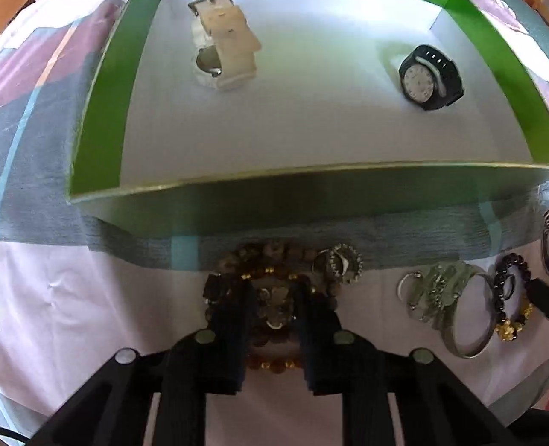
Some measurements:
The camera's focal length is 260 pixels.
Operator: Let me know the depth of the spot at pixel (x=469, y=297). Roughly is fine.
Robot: 5 in.
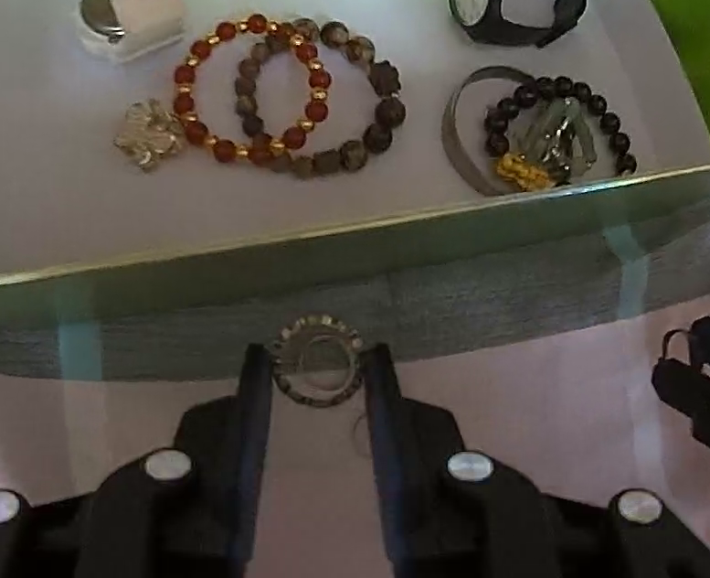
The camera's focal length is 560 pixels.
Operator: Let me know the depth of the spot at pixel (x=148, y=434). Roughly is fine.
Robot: 7 in.
